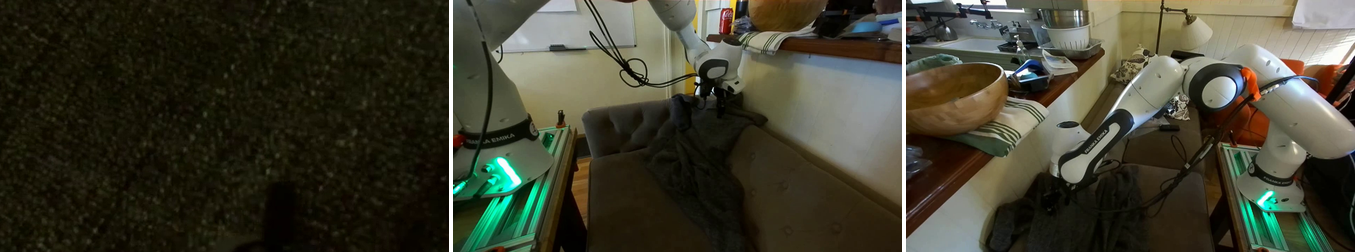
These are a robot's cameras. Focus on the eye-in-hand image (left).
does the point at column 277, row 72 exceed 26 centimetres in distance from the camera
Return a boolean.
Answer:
false
